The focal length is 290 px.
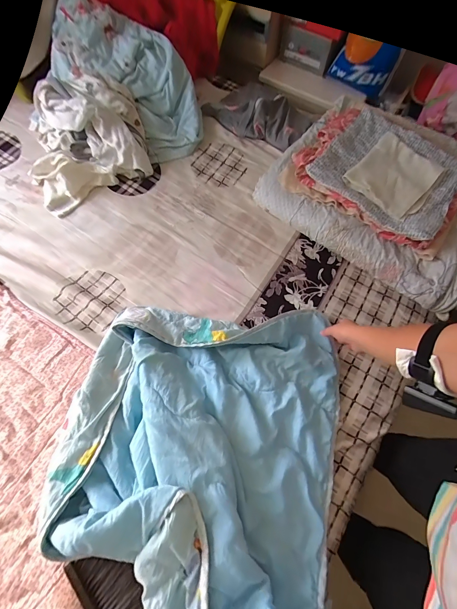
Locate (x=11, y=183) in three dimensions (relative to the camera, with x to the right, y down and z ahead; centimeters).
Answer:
(-67.5, -37.7, 89.6)

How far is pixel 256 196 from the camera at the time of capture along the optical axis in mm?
834

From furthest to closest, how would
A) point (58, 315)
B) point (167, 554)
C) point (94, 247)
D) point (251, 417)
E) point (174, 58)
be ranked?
point (174, 58)
point (94, 247)
point (58, 315)
point (251, 417)
point (167, 554)

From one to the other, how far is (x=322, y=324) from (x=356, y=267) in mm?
209

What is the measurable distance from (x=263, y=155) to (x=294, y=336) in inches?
25.04

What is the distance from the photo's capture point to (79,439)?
21.97 inches

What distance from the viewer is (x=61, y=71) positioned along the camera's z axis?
90.0 centimetres

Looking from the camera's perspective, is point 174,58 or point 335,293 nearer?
point 335,293

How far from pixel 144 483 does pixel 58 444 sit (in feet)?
0.682

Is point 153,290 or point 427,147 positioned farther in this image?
point 427,147

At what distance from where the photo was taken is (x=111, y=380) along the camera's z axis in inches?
24.44

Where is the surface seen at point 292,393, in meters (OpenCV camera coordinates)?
(0.140, 0.195, 0.631)

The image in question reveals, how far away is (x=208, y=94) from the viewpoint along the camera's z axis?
39.46 inches

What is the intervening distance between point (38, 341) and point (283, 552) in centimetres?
68.5

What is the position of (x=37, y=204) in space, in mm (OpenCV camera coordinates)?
(-568, -299, 857)

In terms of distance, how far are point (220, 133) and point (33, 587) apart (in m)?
1.220

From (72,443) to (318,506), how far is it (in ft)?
1.623

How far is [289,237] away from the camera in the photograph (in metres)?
0.837

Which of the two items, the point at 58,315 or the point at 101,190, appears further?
the point at 101,190

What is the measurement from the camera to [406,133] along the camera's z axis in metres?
0.861

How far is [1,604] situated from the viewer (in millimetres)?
503

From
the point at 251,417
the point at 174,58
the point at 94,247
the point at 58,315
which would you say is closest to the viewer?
the point at 251,417

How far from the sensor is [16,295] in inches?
29.16
